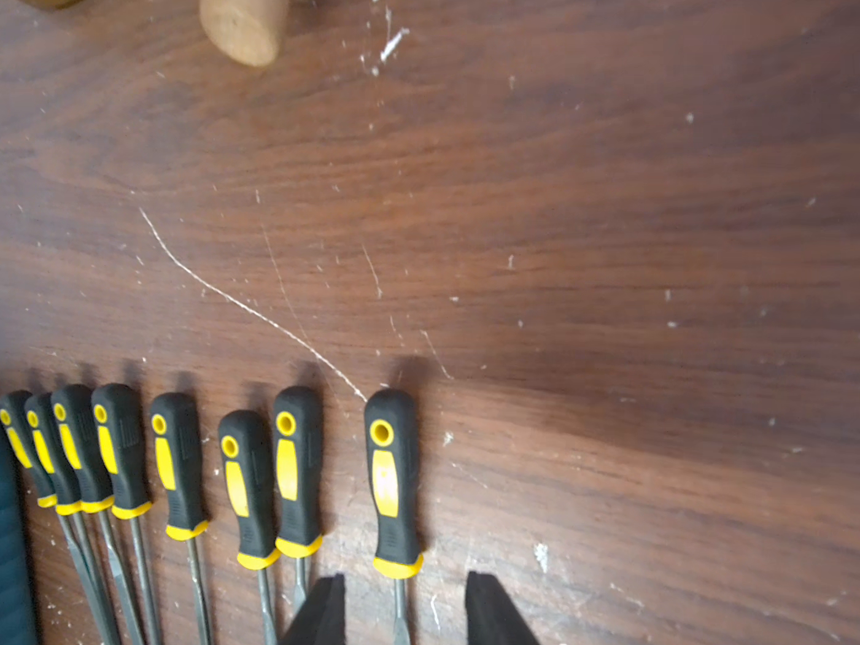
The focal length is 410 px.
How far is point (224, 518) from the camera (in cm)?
19.0
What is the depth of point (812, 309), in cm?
10.3
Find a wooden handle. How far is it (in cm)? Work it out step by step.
Position in the image: (241, 25)
Opposite edges: (204, 31), (284, 31)
Apparent size = 284 − 204 = 80 px
Real size ≈ 2.3 cm
Distance = focal length × real size ÷ apparent size = 410 × 2.3 ÷ 80 = 11.8 cm
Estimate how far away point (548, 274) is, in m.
0.125
